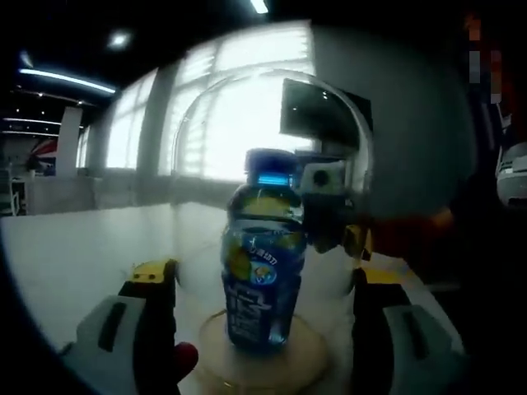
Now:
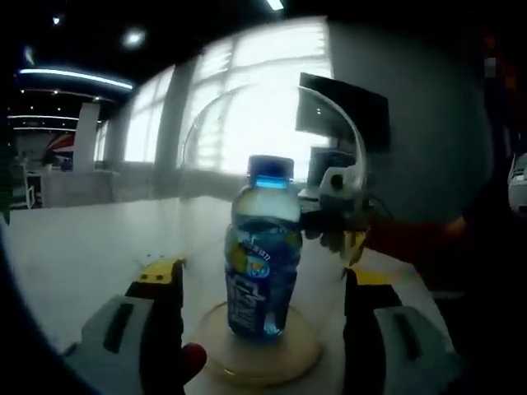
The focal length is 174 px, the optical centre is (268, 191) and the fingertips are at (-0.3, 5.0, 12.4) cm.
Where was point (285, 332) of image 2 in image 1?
[289, 341]
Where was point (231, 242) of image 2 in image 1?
[229, 246]
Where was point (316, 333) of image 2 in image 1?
[321, 341]
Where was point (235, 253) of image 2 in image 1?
[236, 259]
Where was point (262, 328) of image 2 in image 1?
[267, 338]
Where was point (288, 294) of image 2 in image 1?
[293, 300]
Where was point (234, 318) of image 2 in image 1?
[235, 330]
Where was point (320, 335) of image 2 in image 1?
[325, 342]
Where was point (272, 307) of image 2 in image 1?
[277, 315]
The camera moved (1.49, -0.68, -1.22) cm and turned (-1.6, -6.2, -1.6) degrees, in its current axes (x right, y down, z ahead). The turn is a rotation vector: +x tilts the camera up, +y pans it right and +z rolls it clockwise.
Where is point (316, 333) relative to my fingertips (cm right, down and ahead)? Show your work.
In image 1: (321, 341)
Lens distortion: noticeable, but triangulation still works here
With the camera's turn undone = (321, 341) rotated by (1.6, 6.2, 1.6) degrees = (337, 340)
Shift in x = 337 - 316 = 21 px
Pixels from centre = 337 - 268 = 69 px
Depth = (focal length * move right - pixels from centre * move ahead) / shift = (174 * 1.49 - 69 * (-1.22)) / 21 = (259.26 - (-84.18)) / 21 = 343.44 / 21 = 16.4 cm
Right of the camera: about 6.3 cm
Down from the camera: about 18.7 cm
From the fingertips = (right, down, depth) - fingertips = (6.3, 18.7, 16.4) - (-0.3, 5.0, 12.4) = (6.6, 13.7, 4.0) cm
Would closing now pinch that exact spot? no
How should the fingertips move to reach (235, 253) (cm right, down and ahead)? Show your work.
In image 1: (236, 259)
Lens distortion: small
With the camera's turn undone = (236, 259) rotated by (1.6, 6.2, 1.6) degrees = (254, 252)
Shift in x = 254 - 235 = 19 px
Pixels from centre = 254 - 268 = -14 px
Depth = (focal length * move right - pixels from centre * move ahead) / shift = (174 * 1.49 - (-14) * (-1.22)) / 19 = (259.26 - 17.08) / 19 = 242.18 / 19 = 12.7 cm
Right of the camera: about -2.5 cm
Down from the camera: about 4.9 cm
From the fingertips = (right, down, depth) - fingertips = (-2.5, 4.9, 12.7) - (-0.3, 5.0, 12.4) = (-2.2, -0.1, 0.3) cm
Would closing now pinch that exact spot? maybe
